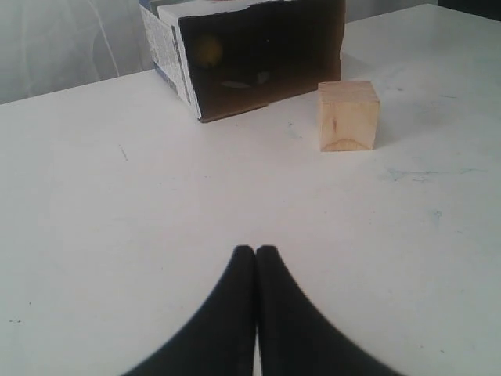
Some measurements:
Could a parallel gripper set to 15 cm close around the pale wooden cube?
Yes.
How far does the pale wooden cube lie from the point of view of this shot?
41.2 cm.
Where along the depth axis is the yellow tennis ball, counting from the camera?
47.3 cm.
